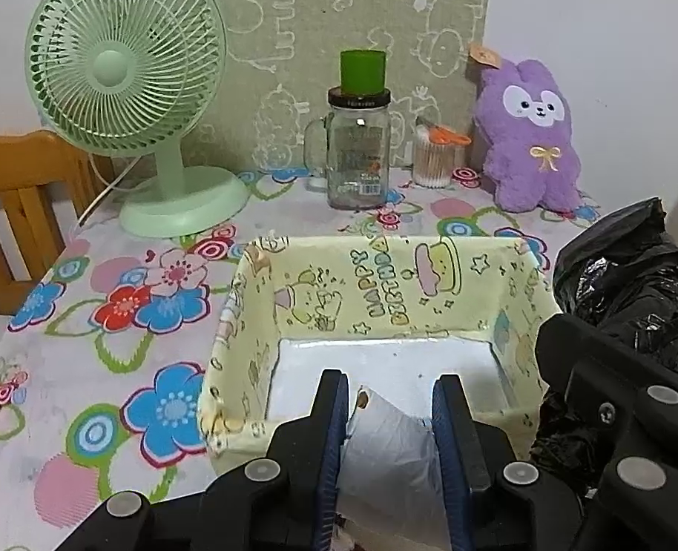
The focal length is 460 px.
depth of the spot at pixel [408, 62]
Roughly 58.2 cm.
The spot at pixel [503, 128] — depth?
Roughly 53.5 cm.
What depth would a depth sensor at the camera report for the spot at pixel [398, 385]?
Roughly 31.6 cm.
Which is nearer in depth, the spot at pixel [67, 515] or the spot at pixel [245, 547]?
The spot at pixel [245, 547].
